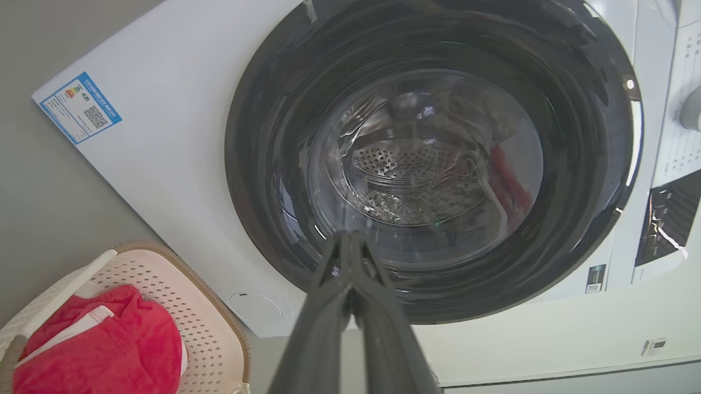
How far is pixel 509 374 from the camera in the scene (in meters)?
1.49

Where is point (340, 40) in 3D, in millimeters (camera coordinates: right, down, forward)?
(-10, -151, 289)

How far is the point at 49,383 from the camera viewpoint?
0.31 m

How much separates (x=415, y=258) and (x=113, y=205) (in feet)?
1.65

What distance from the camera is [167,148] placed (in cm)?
41.9

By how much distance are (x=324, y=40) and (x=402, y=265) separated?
13.56 inches

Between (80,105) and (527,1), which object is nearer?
(527,1)

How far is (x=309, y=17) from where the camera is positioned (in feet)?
0.89

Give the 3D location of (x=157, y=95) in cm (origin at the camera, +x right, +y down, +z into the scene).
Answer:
(-24.2, -12.7, 37.3)

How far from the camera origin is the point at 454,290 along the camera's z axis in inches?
18.35

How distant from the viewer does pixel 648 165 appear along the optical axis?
1.166 feet

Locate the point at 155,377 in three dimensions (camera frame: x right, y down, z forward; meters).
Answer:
(-0.271, 0.252, 0.413)

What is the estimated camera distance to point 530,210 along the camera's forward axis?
39.1cm

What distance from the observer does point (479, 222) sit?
1.461 feet

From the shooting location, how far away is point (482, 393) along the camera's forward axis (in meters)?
1.65

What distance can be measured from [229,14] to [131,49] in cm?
13.4

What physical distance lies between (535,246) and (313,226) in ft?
1.02

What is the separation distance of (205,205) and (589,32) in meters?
0.52

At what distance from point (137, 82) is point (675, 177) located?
68.8 cm
